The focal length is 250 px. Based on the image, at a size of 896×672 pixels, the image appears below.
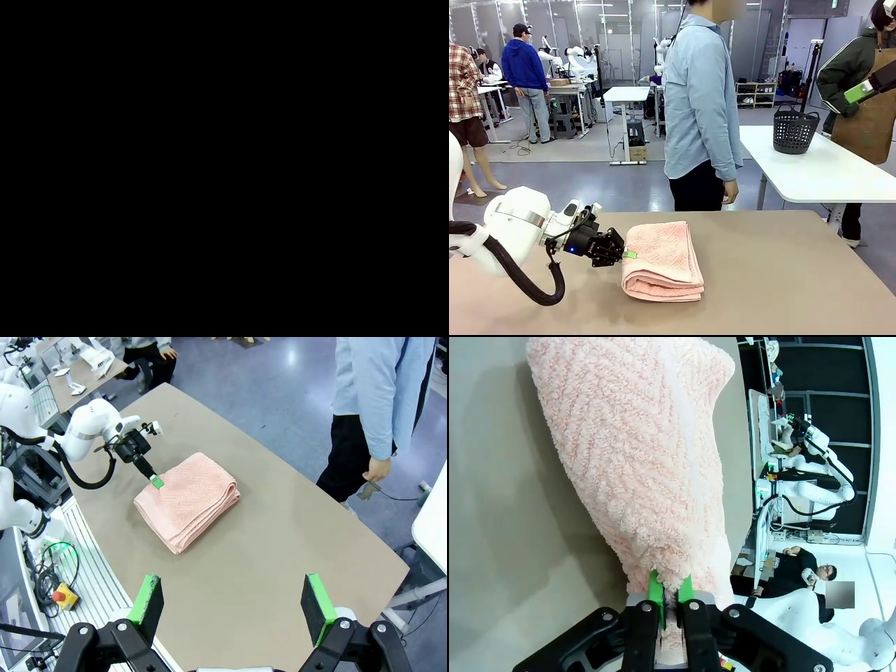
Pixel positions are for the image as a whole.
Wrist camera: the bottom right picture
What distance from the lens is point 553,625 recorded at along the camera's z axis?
14.1cm

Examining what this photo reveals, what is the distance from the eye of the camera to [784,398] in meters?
3.663

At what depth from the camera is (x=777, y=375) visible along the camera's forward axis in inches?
134.60

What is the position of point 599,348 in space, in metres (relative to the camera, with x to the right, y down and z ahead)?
(-0.033, -0.072, 0.095)

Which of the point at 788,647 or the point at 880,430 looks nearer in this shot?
the point at 788,647

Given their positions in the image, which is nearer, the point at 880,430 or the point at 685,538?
the point at 685,538

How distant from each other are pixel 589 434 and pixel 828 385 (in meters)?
4.490

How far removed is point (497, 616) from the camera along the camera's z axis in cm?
10.5

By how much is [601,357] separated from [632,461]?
0.052m

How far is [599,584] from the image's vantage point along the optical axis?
7.14 inches

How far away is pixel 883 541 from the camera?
11.244 ft

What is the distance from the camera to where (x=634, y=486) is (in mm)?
118

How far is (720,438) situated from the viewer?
1.434 ft

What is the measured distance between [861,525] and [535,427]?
5.193 meters

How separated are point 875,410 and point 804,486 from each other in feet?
10.121

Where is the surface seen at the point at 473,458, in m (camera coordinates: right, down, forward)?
(-0.095, -0.024, 0.094)

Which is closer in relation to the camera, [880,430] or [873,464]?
[880,430]
